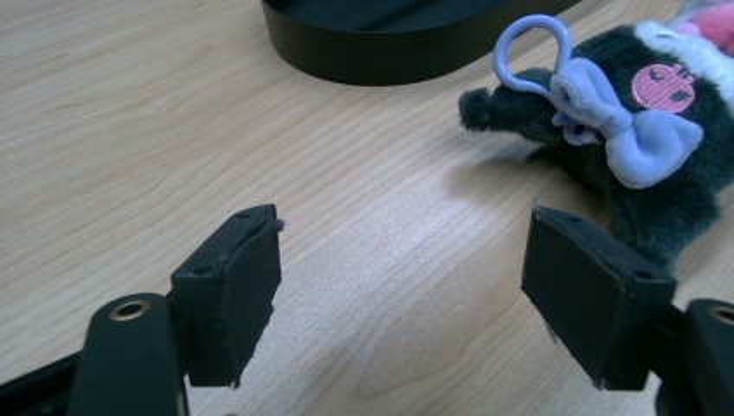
Given point x=120, y=39 and the plush @ x=643, y=130, the farther one from the lens is point x=120, y=39.
Along the camera's viewing axis, point x=419, y=193 is 16cm out.
From where the picture was taken, point x=298, y=182 is about 17cm away.
The camera is separated from point x=703, y=276 by 13cm.
Point x=483, y=366 is at a depth of 12cm.
Seen from the camera, point x=329, y=238 lies at a depth of 15cm.
The camera sees point x=518, y=233 at a depth of 15cm.
